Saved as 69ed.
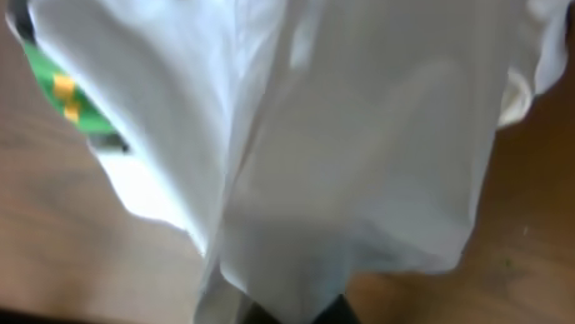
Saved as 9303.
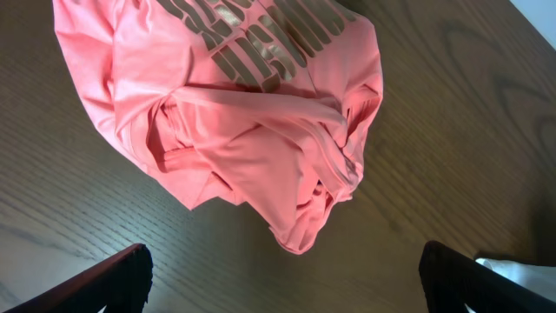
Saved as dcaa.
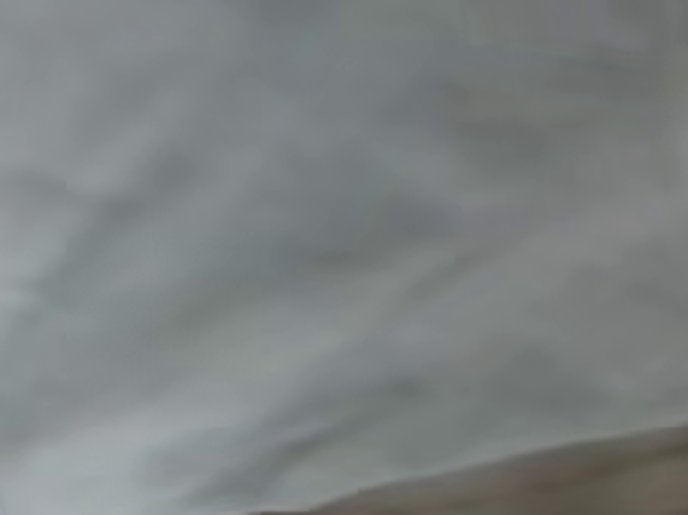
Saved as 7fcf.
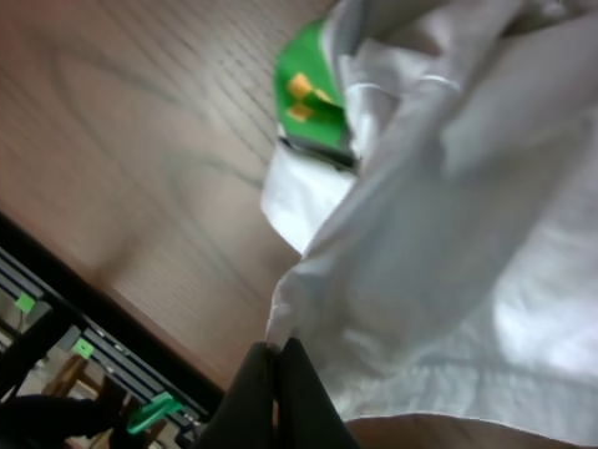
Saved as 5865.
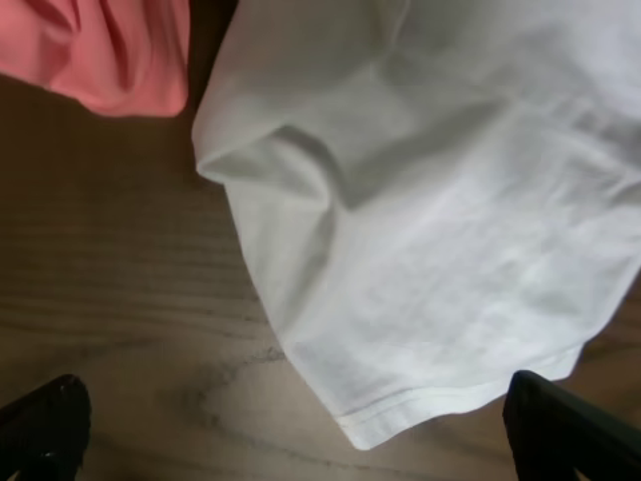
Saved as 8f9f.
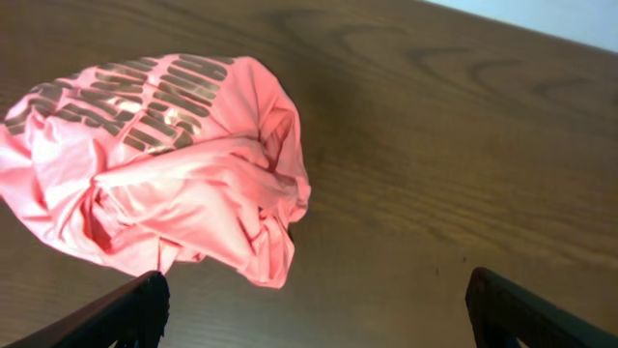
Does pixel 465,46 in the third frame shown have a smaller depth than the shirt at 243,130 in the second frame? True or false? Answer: true
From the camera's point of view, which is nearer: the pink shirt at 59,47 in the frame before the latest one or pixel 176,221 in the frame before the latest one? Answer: pink shirt at 59,47 in the frame before the latest one
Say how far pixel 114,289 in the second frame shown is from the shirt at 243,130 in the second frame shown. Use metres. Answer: 0.206
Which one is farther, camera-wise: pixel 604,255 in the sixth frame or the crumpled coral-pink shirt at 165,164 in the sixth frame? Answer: pixel 604,255 in the sixth frame
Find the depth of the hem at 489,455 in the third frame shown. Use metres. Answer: 0.176
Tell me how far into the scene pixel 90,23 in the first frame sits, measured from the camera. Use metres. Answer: 0.173
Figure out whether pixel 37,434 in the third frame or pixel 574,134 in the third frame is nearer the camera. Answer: pixel 574,134 in the third frame
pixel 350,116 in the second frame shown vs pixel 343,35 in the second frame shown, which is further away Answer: pixel 350,116 in the second frame shown
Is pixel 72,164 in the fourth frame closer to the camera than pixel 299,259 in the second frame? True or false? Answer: true
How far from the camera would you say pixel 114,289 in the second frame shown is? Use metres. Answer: 0.076
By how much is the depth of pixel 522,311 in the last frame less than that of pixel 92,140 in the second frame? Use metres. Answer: 0.189
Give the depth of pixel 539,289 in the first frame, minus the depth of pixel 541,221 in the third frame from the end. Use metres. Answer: 0.125
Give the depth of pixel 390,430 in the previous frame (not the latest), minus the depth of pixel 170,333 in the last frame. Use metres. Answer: -0.097
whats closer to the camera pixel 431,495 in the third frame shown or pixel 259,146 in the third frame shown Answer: pixel 259,146 in the third frame shown
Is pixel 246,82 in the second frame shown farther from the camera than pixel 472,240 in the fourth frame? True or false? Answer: true
